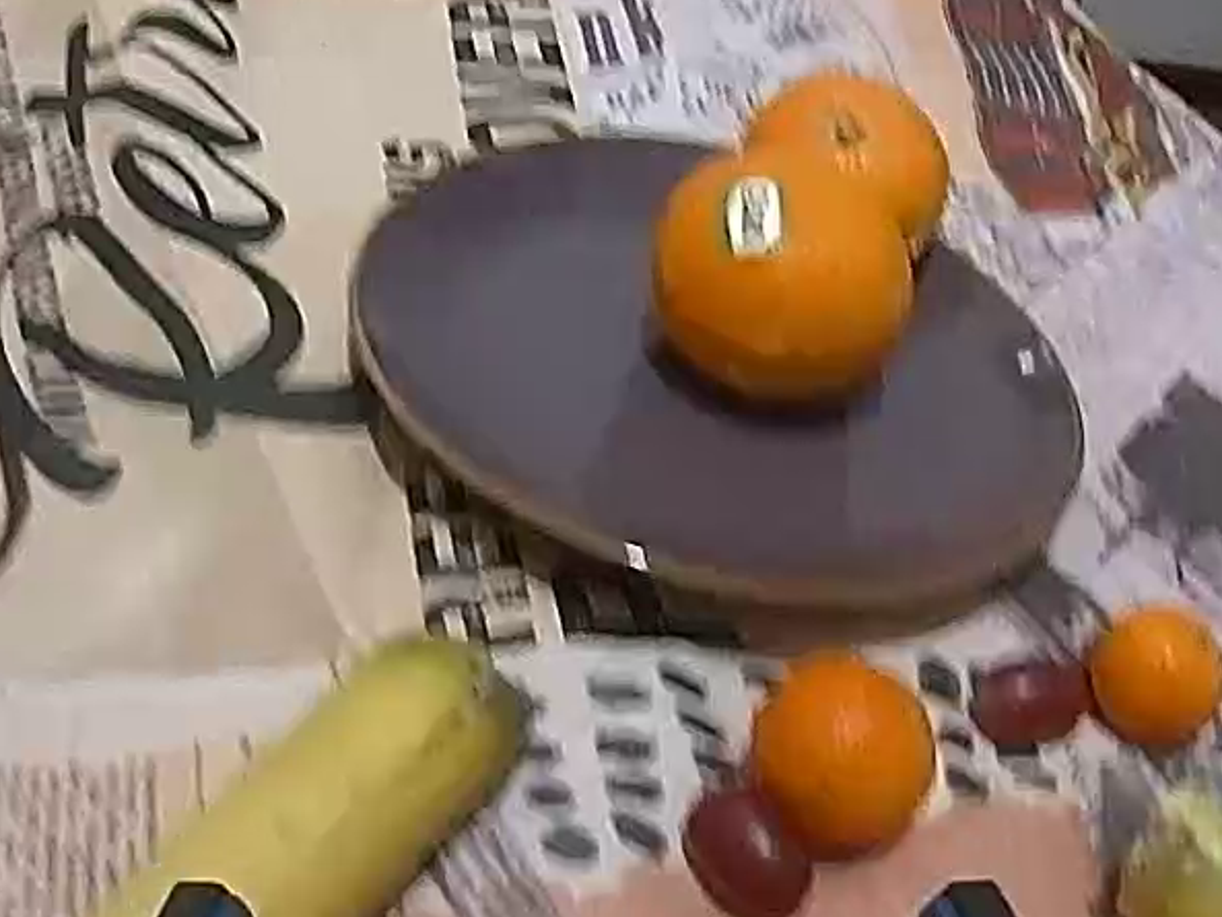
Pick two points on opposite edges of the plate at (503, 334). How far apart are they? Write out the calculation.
Real span ≈ 18.9 cm
Opposite edges: (374, 231), (1053, 525)
Span in pixels = √((1053 - 374)² + (525 - 231)²) = 740 px
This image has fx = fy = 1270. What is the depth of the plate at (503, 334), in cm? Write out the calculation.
Depth = focal length · real span / span in pixels = 1270 · 18.9 / 740 = 32.4 cm
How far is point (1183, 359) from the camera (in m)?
0.373
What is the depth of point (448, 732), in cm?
21.8
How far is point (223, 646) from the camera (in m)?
0.256
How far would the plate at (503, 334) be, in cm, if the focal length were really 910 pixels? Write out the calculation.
Depth = focal length · real span / span in pixels = 910 · 18.9 / 740 = 23.2 cm
